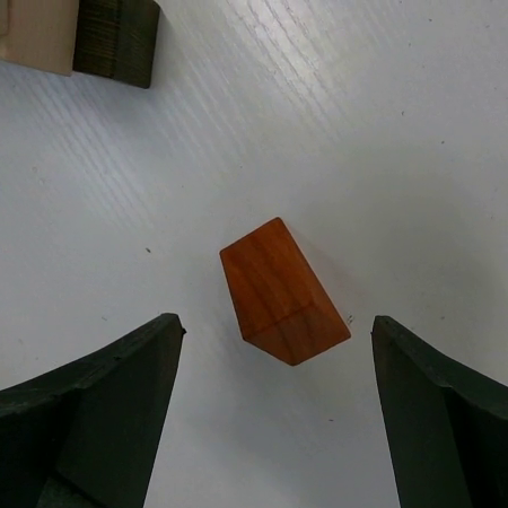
To slide the long pale tan block at column 40, row 38 to the horizontal centre of the photo, which way should it move, right or left?
Answer:
right
If the camera photo were rotated 360 degrees, which side of the long pale tan block at column 40, row 38 would the separate small orange-red block at column 288, row 316 appear on: right or left?
Answer:
right
Which of the long pale tan block at column 40, row 38 or the separate small orange-red block at column 288, row 316 sits with a smaller gap to the image's upper border?
Answer:
the long pale tan block
